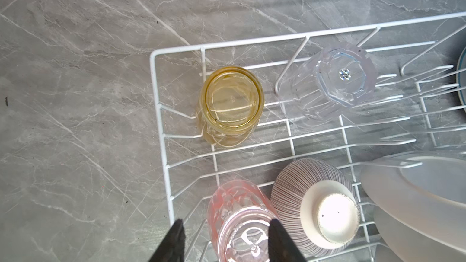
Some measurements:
Give the end-effector-frame move to the plate at (426,259), all three parts. I need it in cm. right by 20.5; down by 12.8; forward by 6.0
How far ahead along the tool axis is the dish rack at (416,95) from the TCP in cm? Number only. 25.6
Which way is the dish rack at (416,95) from the gripper, left or right? right
